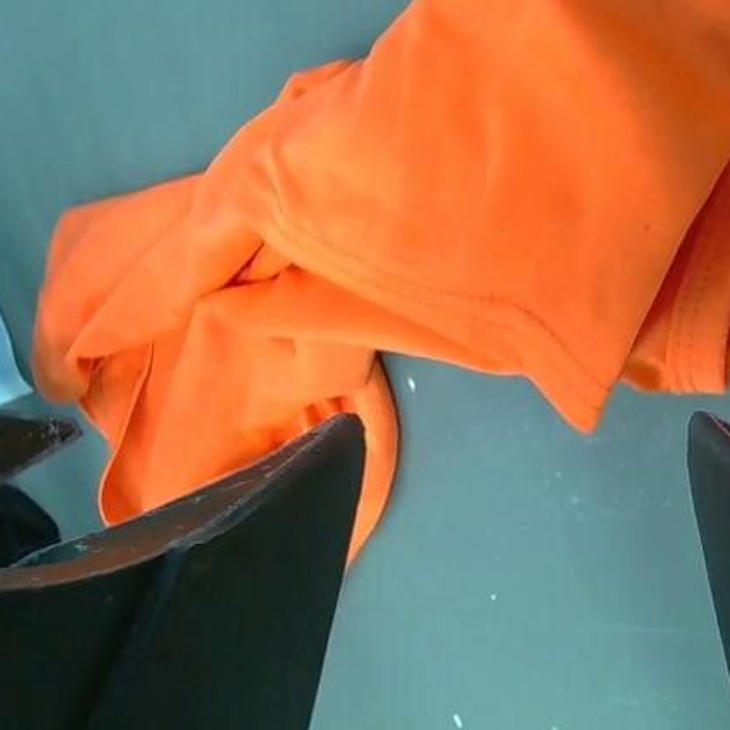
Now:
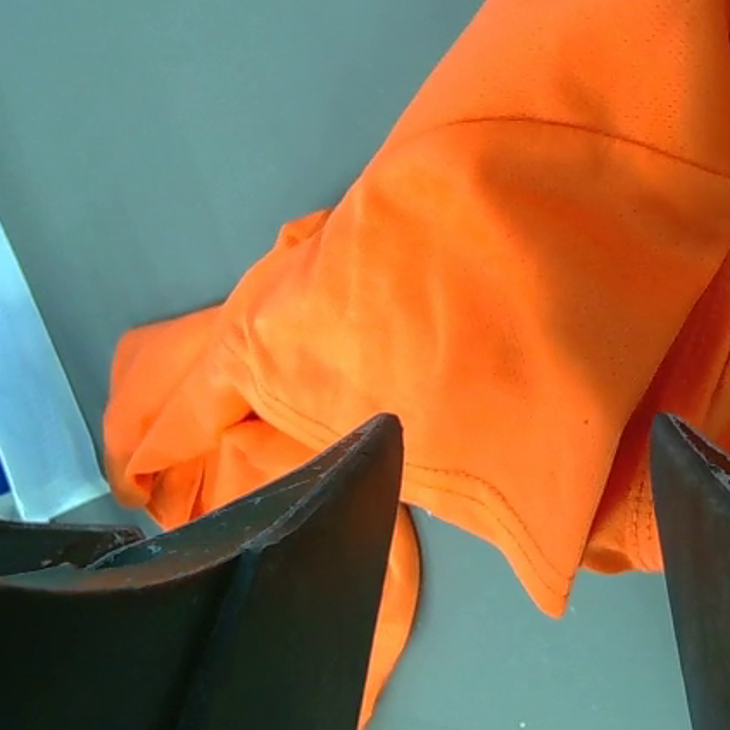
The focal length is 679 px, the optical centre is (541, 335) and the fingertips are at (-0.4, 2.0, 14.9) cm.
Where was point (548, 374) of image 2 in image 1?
[607, 192]
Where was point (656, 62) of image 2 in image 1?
out of view
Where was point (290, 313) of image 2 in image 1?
[326, 139]
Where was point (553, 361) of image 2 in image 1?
[614, 177]
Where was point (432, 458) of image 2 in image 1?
[468, 285]
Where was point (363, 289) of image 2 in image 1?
[413, 111]
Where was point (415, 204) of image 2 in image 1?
[477, 25]
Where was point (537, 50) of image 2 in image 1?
out of view
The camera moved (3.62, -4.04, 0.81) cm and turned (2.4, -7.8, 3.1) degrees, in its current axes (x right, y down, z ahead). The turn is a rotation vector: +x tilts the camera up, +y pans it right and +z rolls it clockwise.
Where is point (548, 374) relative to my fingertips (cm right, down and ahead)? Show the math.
In image 1: (607, 192)
Lens distortion: small
Without the rotation = (607, 192) rotated by (-2.4, 7.8, -3.1) degrees = (694, 213)
Shift in y = 213 - 374 = -161 px
Pixels from centre = 213 - 335 = -122 px
Depth = (focal length × move down - pixels from centre × move ahead) / shift = (679 × (-4.04) - (-122) × 0.81) / (-161) = (-2743.16 - (-98.82)) / (-161) = -2644.34 / (-161) = 16.4 cm
Right of the camera = (x - centre x) × depth / focal length = (548 - 541) × 16.4 / 679 = 0.2 cm
Down from the camera = (y - centre y) × depth / focal length = (374 - 335) × 16.4 / 679 = 0.9 cm
Offset = (right, down, depth) - fingertips = (0.2, 0.9, 16.4) - (-0.4, 2.0, 14.9) = (0.6, -1.1, 1.5) cm
Between the fingers? no
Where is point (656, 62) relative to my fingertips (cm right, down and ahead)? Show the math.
In image 1: out of view, so can't triangulate
Depth ≈ 15.2 cm
Right of the camera = (x - centre x) × depth / focal length = (656 - 541) × 15.2 / 679 = 2.6 cm
Down from the camera = (y - centre y) × depth / focal length = (62 - 335) × 15.2 / 679 = -6.1 cm
Offset = (right, down, depth) - fingertips = (2.6, -6.1, 15.2) - (-0.4, 2.0, 14.9) = (3.0, -8.1, 0.3) cm
Between the fingers? no
